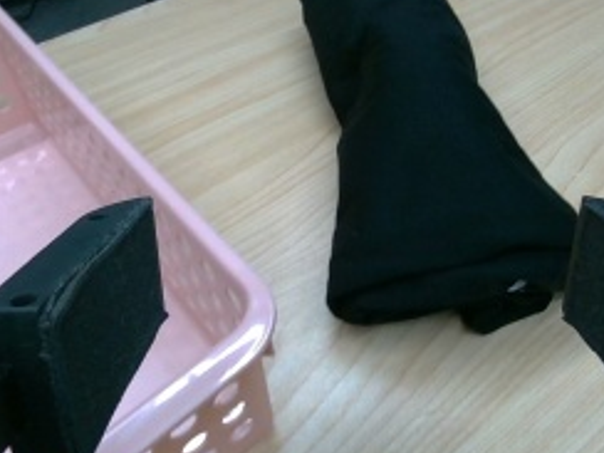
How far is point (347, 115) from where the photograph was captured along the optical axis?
11.93 inches

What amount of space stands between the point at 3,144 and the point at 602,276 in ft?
1.157

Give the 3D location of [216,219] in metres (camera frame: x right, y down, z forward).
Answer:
(-0.045, -0.004, 0.286)

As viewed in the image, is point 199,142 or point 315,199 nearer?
point 315,199

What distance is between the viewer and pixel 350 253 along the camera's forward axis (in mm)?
218

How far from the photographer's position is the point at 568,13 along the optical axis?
39.9 centimetres

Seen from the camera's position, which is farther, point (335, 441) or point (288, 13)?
point (288, 13)

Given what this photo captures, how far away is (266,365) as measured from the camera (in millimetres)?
226

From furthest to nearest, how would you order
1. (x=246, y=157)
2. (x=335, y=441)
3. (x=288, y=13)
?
(x=288, y=13) → (x=246, y=157) → (x=335, y=441)

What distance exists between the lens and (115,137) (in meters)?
0.204

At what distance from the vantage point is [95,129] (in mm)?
213

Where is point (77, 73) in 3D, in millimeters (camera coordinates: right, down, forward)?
(-164, -113, 400)

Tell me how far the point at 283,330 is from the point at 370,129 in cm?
9.9

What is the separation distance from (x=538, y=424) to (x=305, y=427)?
0.088 meters

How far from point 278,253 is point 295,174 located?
0.058 metres

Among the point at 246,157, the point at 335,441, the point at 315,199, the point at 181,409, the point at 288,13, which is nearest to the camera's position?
the point at 181,409

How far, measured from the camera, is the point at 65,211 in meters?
0.297

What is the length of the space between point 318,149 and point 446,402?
16.5 centimetres

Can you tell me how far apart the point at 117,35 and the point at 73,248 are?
40.2cm

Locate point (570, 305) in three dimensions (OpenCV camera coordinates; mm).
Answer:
(51, 15, 99)

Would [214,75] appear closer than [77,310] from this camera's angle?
No

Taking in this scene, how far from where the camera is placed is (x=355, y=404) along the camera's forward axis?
0.211 metres

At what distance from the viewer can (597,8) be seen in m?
0.401
